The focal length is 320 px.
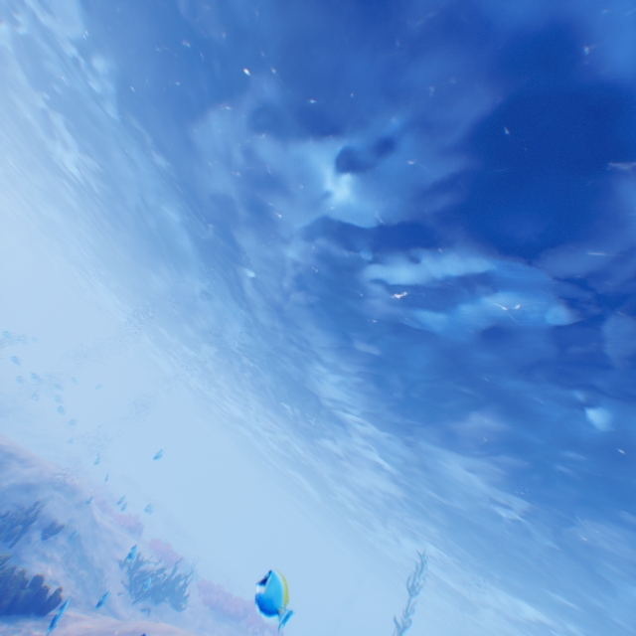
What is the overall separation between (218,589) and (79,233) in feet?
101

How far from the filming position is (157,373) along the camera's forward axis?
56.5 m

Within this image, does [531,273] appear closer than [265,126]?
Yes

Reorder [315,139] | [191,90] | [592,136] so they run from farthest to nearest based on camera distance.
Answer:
[191,90]
[315,139]
[592,136]

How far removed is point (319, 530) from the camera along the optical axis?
57.1 meters

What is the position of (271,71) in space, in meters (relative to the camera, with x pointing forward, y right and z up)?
(8.13, -1.18, 6.32)

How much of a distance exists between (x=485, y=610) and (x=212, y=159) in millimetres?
37979

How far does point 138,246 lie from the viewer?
2209 centimetres

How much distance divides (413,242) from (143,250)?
785 inches

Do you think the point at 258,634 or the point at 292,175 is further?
the point at 258,634

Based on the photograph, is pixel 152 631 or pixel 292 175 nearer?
pixel 152 631

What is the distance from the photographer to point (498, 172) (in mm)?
6543

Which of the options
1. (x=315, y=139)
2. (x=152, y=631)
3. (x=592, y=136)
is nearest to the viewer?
(x=592, y=136)

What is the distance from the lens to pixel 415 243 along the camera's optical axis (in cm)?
875

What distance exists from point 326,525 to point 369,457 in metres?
36.1

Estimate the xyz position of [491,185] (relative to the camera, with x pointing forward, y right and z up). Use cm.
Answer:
(677, 369, 282)

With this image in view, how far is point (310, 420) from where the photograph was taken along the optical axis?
2314 centimetres

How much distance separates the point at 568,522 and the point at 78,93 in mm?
27511

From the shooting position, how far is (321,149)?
342 inches

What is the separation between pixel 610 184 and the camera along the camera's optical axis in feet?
18.5

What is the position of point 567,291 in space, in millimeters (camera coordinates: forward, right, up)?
(7168, 5634, 594)

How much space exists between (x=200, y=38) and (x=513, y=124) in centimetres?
854

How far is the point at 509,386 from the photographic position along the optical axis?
32.5 feet
